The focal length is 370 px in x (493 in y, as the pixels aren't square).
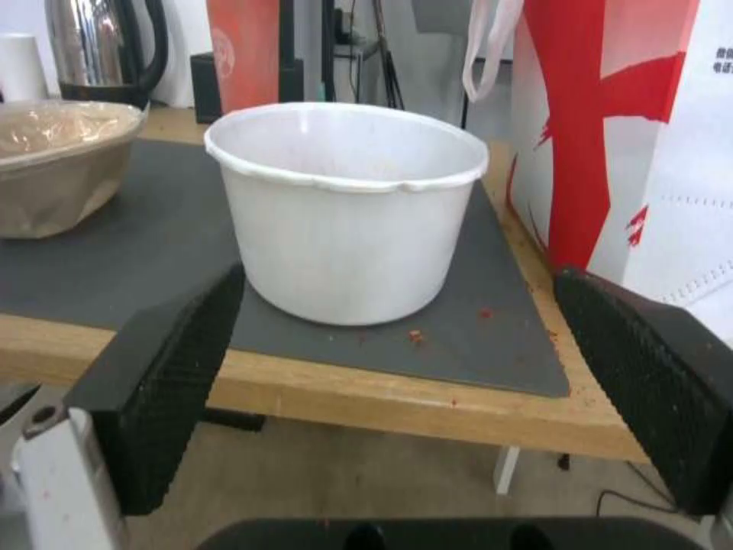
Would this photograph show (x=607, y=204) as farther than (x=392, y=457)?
No

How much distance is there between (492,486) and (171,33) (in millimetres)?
1252

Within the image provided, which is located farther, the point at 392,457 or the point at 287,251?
the point at 392,457

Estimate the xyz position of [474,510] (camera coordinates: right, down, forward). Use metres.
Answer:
(0.311, 0.518, 1.070)

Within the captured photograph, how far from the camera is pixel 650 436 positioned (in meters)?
0.09

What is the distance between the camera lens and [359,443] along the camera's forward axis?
1.21m

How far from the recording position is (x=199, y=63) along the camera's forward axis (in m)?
0.70

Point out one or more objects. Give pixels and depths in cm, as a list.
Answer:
- takeout bag [625,131]: 24.1 cm
- beige-filled bowl [53,165]: 31.0 cm
- large white bowl [343,206]: 21.9 cm

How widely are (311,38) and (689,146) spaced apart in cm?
127.6

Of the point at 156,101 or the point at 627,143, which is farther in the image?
the point at 156,101

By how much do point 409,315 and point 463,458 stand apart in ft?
3.43

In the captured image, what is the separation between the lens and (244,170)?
0.741 ft

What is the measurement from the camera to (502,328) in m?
0.29

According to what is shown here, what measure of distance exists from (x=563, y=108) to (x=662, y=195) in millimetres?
99

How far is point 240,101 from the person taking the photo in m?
0.42

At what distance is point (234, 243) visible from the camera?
37.5cm

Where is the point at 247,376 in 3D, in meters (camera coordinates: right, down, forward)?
(-0.074, 0.047, 0.227)

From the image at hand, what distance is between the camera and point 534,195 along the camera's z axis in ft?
1.20
